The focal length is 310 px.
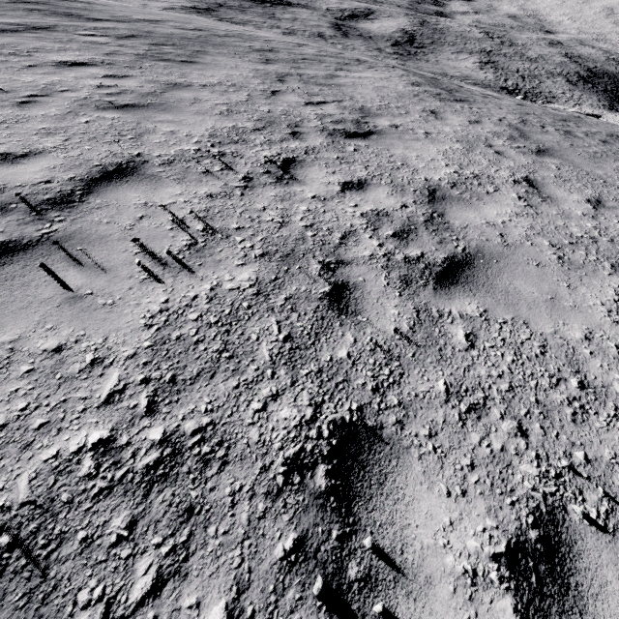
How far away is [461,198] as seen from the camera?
14.6 feet

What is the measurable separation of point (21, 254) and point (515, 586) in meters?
3.88

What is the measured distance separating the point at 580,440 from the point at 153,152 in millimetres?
5334

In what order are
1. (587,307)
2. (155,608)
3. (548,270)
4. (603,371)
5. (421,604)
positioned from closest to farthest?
1. (155,608)
2. (421,604)
3. (603,371)
4. (587,307)
5. (548,270)

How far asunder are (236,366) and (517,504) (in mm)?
1822

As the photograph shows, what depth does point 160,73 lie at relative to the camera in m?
6.95

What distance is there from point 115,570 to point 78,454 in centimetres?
59

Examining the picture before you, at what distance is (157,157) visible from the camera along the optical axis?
4082mm

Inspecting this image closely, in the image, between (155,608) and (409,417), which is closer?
(155,608)

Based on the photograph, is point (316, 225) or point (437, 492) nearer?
point (437, 492)

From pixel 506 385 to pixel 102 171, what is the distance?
463 cm

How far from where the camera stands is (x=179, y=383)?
76.2 inches

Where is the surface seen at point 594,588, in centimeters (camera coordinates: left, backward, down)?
(-138, -149, 135)

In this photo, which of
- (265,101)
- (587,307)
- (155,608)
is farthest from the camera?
(265,101)

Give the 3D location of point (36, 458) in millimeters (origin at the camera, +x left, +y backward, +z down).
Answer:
(1379, -1562, 754)

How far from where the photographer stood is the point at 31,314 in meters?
2.12

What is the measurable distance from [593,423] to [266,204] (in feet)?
11.5

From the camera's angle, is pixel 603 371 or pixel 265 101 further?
pixel 265 101

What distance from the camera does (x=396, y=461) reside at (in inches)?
70.6

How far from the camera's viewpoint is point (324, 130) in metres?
5.88

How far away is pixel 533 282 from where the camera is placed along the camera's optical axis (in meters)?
3.21

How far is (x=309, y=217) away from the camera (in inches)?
139

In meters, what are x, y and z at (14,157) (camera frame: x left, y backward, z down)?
(3.40, -3.56, -1.75)
